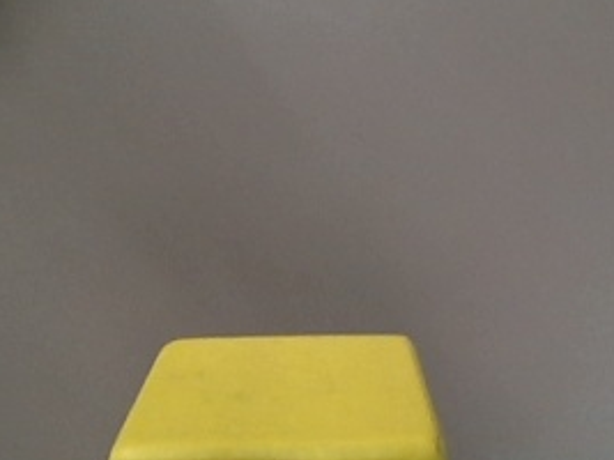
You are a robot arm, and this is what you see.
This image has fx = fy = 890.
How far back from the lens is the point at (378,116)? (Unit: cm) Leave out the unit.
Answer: 50.1
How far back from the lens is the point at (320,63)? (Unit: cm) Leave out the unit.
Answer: 49.6
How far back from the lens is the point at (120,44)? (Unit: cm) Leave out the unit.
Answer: 50.1
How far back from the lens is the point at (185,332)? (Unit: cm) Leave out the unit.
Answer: 53.6
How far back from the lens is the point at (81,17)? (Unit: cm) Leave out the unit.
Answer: 49.9
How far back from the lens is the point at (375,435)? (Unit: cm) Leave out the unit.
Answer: 13.6
